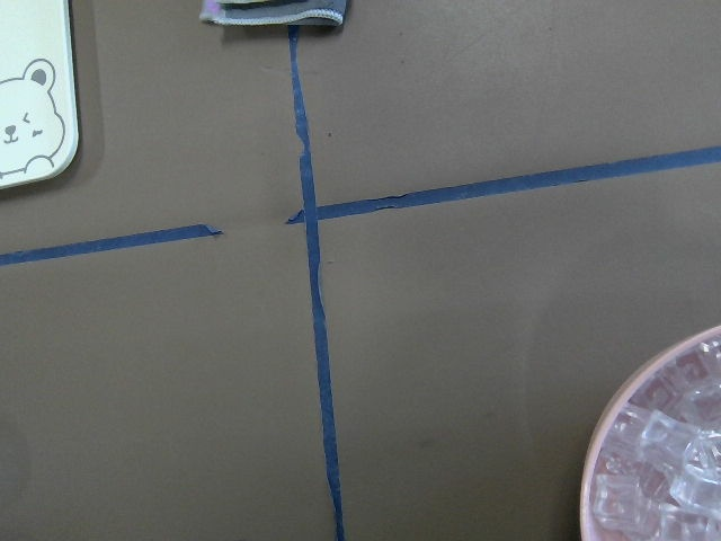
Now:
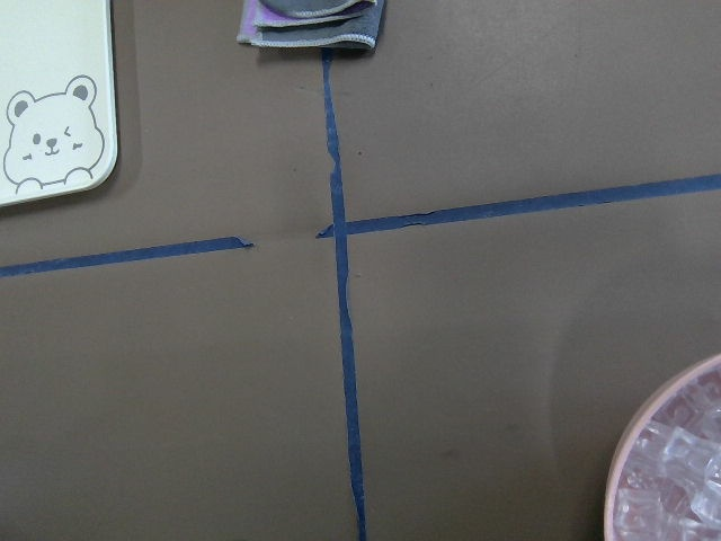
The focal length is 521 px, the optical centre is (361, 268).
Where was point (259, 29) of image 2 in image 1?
[222, 7]
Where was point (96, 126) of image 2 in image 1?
[56, 112]
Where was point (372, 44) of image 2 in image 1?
[340, 20]
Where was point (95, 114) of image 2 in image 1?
[54, 99]
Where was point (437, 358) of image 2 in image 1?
[412, 346]
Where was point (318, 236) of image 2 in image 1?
[288, 222]
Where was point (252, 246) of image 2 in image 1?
[221, 233]
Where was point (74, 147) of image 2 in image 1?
[34, 134]
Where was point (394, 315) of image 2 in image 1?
[368, 301]
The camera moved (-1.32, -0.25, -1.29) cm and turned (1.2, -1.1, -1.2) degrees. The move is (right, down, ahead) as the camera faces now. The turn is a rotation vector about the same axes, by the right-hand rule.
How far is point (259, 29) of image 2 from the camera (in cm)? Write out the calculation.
Same point in image 1: (222, 7)
Lens distortion: small
With the camera's turn undone = (222, 7) rotated by (-1.2, 1.1, 1.2) degrees = (239, 19)
Shift in x = 239 - 259 = -20 px
Pixels from centre = 239 - 361 = -122 px
Depth = (focal length * move right - pixels from centre * move ahead) / shift = (521 * (-1.32) - (-122) * (-1.29)) / (-20) = (-687.72 - 157.38) / (-20) = -845.1 / (-20) = 42.3 cm
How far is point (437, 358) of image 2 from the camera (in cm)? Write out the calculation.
Same point in image 1: (412, 346)
Lens distortion: small
With the camera's turn undone = (412, 346) rotated by (-1.2, 1.1, 1.2) degrees = (421, 359)
Shift in x = 421 - 437 = -16 px
Pixels from centre = 421 - 361 = 60 px
Depth = (focal length * move right - pixels from centre * move ahead) / shift = (521 * (-1.32) - 60 * (-1.29)) / (-16) = (-687.72 - (-77.4)) / (-16) = -610.32 / (-16) = 38.1 cm
